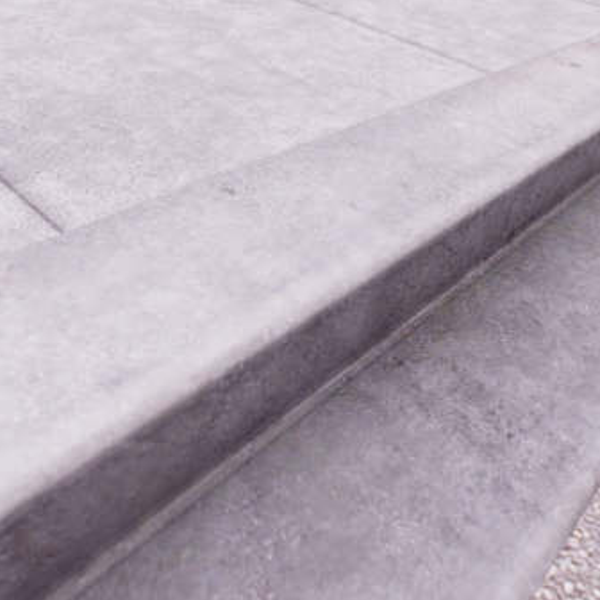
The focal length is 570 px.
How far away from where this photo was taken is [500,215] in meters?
1.13

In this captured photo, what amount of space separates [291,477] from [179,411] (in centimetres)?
22

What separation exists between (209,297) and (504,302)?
2.12 ft

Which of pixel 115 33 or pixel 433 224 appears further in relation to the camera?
pixel 115 33

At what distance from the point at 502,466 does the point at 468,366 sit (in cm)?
19

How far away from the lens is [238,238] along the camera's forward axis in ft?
2.72

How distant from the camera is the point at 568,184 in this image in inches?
55.0

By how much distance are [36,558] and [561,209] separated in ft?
4.36

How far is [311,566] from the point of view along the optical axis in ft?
2.31

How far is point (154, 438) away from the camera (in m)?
0.65

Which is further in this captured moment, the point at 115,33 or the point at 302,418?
the point at 115,33

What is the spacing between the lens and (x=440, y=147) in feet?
3.66

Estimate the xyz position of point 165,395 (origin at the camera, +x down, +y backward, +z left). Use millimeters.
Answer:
(102, -628, 144)

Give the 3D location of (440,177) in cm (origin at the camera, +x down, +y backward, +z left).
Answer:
(-22, -102, -26)

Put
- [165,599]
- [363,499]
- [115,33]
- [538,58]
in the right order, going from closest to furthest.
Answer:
[165,599] → [363,499] → [115,33] → [538,58]

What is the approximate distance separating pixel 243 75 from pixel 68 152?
0.52 m

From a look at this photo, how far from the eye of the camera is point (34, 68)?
4.20 ft

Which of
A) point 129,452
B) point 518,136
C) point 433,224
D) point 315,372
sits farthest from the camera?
point 518,136

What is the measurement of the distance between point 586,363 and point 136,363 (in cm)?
79

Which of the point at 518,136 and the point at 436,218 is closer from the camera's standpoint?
the point at 436,218

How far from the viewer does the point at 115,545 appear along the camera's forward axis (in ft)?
2.30

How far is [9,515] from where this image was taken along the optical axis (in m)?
0.54

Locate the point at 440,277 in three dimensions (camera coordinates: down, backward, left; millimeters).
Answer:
(-44, -1055, -264)
